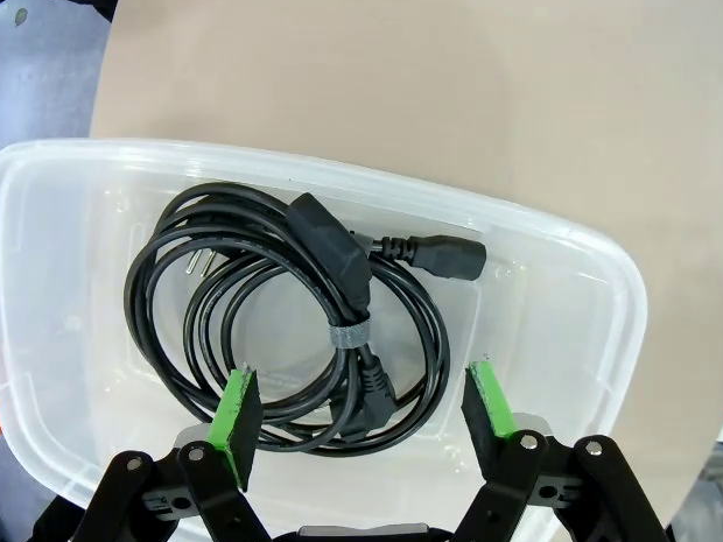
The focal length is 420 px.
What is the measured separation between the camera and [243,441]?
0.377 feet

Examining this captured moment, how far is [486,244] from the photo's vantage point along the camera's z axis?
0.853ft

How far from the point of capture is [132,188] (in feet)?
0.84

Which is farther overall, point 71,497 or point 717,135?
point 717,135

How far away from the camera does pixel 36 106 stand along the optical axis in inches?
43.69

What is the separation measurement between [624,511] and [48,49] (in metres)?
1.76

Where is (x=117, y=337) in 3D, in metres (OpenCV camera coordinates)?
(-0.182, 0.049, 0.277)

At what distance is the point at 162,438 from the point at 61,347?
10.6 cm

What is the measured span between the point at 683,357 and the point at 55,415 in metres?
0.48

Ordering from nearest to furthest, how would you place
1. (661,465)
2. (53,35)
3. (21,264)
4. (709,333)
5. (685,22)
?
1. (21,264)
2. (685,22)
3. (709,333)
4. (661,465)
5. (53,35)

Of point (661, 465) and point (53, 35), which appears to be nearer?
point (661, 465)

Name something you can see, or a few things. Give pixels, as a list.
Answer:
- coiled cable (330, 239)
- clear bin (61, 174)

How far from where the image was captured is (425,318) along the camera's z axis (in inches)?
9.20

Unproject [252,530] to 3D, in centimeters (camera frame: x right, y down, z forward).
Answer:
(-2.2, 5.2, 7.2)

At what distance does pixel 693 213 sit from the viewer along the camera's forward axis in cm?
25.0

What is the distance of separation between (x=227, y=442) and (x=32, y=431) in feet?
0.68

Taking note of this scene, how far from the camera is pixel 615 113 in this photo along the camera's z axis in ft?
0.79

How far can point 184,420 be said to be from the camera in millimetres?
286
